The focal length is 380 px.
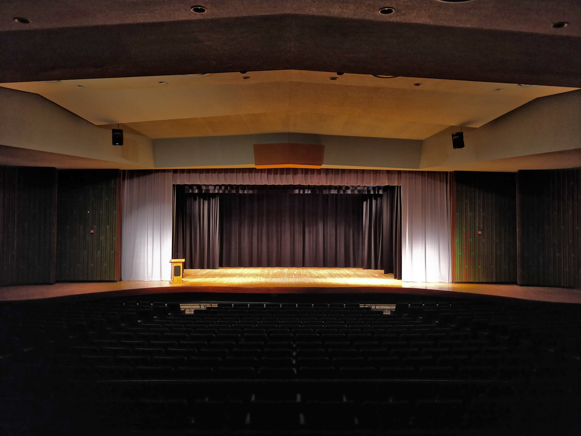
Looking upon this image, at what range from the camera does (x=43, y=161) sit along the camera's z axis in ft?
34.1

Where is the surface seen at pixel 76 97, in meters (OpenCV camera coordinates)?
(-4.29, -2.42, 7.72)

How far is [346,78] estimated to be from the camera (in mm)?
6543

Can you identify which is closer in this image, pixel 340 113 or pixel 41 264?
pixel 340 113

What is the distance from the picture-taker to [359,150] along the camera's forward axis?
39.2 ft

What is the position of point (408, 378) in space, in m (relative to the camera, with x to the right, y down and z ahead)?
(1.03, 1.40, 3.35)

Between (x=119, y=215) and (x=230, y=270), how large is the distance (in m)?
5.21

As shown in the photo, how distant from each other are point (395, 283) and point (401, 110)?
20.1ft

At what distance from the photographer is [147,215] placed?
12930 millimetres

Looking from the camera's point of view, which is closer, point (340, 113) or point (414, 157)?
point (340, 113)

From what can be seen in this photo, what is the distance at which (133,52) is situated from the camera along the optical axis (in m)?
4.09

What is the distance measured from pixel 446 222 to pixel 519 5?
10.4 m

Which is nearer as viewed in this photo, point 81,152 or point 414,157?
point 81,152

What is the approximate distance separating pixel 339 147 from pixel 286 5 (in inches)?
341

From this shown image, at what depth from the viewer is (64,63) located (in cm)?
426

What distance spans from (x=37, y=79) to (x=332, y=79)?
437cm

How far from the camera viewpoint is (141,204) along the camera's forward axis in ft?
42.4

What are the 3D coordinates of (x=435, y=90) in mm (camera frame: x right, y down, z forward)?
(2641, -2316, 6996)

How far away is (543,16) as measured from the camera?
132 inches

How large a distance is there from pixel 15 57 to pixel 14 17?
796mm

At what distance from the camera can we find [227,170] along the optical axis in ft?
41.7

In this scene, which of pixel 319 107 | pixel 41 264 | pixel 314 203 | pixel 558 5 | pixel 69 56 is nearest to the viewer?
pixel 558 5

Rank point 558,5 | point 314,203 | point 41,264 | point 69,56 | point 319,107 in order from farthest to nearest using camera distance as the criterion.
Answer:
point 314,203, point 41,264, point 319,107, point 69,56, point 558,5
